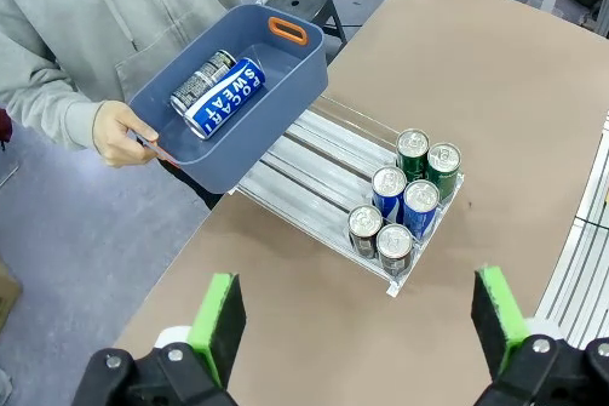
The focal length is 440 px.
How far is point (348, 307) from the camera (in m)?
0.68
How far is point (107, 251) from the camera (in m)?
1.69
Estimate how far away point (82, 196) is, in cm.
184.6
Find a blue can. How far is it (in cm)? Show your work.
Position in the image: (213, 109)
Edges: (214, 87), (237, 111)
Apparent span = sqrt((237 - 214)^2 + (111 - 87)^2) = 33 px
True span ≈ 4.9 cm
Distance = focal length * true span / apparent span = 440 * 4.9 / 33 = 65.3 cm
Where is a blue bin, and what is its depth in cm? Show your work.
Position in the image: (286, 45)
Edges: (168, 158), (297, 19)
Apparent span = sqrt((297 - 168)^2 + (158 - 19)^2) = 190 px
True span ≈ 29.2 cm
Distance = focal length * true span / apparent span = 440 * 29.2 / 190 = 67.6 cm
